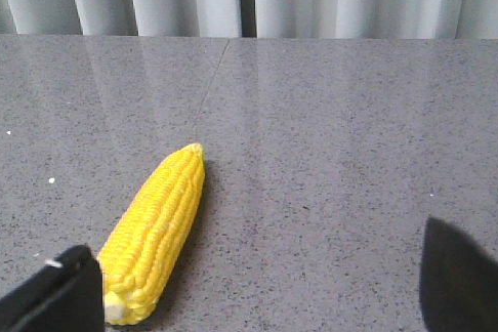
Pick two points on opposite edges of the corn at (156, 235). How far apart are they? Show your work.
True size ≈ 4.8 cm
Endpoints: (119, 218), (183, 247)
Size in the image = √((183 - 119)² + (247 - 218)²) = 70 px
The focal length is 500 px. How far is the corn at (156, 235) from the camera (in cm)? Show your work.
Depth = focal length · true size / size in the image = 500 · 4.8 / 70 = 34.3 cm
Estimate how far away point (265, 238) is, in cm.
39.2
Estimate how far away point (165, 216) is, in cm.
34.9
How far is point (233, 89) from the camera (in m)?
0.597
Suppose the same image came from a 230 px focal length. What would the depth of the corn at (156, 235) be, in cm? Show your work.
Depth = focal length · true size / size in the image = 230 · 4.8 / 70 = 15.8 cm
